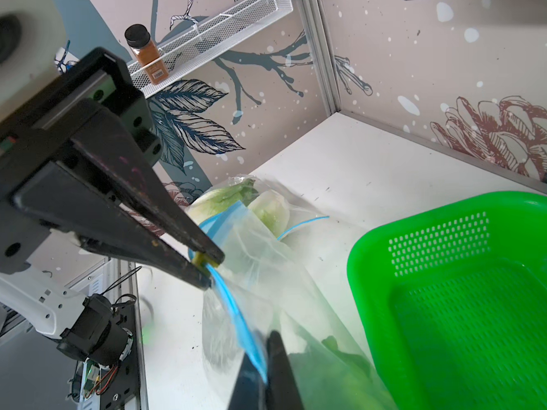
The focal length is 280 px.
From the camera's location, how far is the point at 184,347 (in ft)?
1.698

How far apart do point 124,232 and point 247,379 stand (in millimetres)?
75

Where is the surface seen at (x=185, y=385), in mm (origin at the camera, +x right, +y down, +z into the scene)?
(-147, 276, 474)

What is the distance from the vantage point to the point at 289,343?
0.115 meters

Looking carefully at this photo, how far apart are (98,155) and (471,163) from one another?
0.656 meters

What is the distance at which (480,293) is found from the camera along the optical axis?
0.404 m

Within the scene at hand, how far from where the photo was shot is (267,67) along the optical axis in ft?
2.493

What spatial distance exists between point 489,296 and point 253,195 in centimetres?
42.5

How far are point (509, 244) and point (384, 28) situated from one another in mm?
472

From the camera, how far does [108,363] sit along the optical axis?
52.0cm

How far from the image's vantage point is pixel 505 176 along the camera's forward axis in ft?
1.735

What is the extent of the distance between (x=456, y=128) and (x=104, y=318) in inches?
30.31

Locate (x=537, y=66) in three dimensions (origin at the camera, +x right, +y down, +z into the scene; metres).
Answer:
(0.401, -0.198, 0.427)

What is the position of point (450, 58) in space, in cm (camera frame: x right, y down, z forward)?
(33.6, -26.2, 52.9)

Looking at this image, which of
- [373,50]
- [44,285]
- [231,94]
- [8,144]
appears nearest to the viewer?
[8,144]

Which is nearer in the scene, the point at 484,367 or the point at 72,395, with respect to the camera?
the point at 484,367

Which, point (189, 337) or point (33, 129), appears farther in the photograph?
point (189, 337)

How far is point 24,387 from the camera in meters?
0.589

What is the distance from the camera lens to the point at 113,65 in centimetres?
13.1

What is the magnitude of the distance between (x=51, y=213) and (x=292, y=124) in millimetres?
830

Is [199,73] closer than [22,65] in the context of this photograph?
No

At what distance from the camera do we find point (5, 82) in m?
0.069

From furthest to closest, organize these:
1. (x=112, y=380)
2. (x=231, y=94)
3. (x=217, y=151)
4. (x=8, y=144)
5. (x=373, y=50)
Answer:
1. (x=217, y=151)
2. (x=231, y=94)
3. (x=373, y=50)
4. (x=112, y=380)
5. (x=8, y=144)
